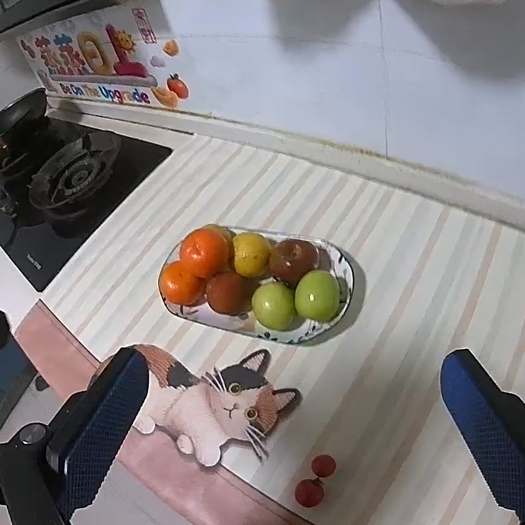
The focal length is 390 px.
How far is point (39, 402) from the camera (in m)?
1.29
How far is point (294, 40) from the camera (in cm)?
50.1
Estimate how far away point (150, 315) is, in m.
0.54
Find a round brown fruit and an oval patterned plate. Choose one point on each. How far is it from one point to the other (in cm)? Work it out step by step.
Round brown fruit: pixel (294, 256), depth ~ 48.3 cm
Oval patterned plate: pixel (335, 262), depth ~ 51.8 cm
Difference across the image ~ 5.6 cm
Depth difference = 51.8 - 48.3 = 3.5 cm
Straight-line distance = sqrt(difference across the image**2 + depth difference**2) = sqrt(5.6**2 + 3.5**2) = 6.6 cm
